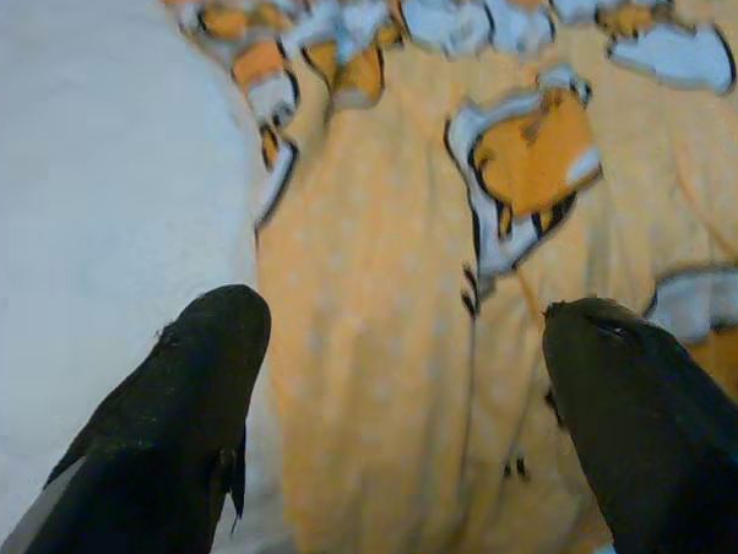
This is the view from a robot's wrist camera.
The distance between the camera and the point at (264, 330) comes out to 102 mm.
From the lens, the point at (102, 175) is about 416 mm away.
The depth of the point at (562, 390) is 96 mm.
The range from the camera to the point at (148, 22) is 608 mm.
